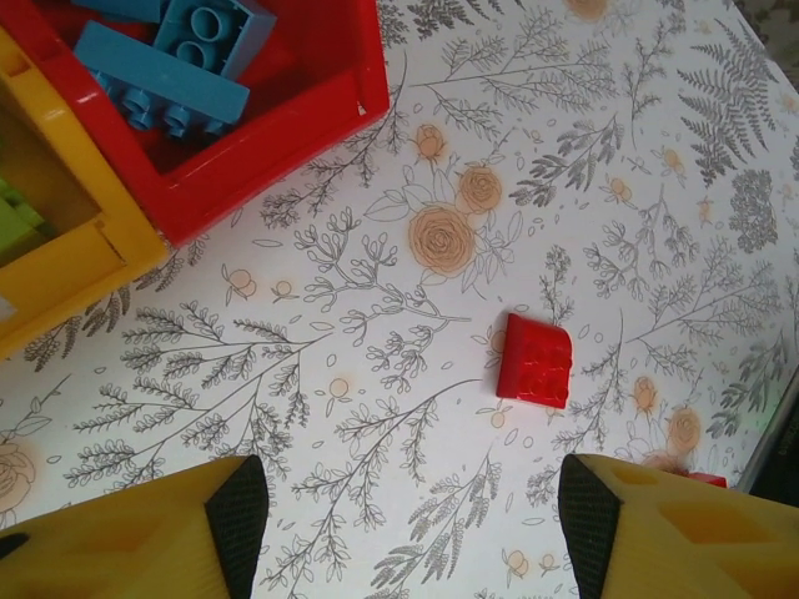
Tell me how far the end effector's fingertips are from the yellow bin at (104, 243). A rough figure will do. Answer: Approximately 147 millimetres.
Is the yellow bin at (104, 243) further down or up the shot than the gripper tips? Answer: Up.
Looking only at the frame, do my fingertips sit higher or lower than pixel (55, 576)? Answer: Higher.
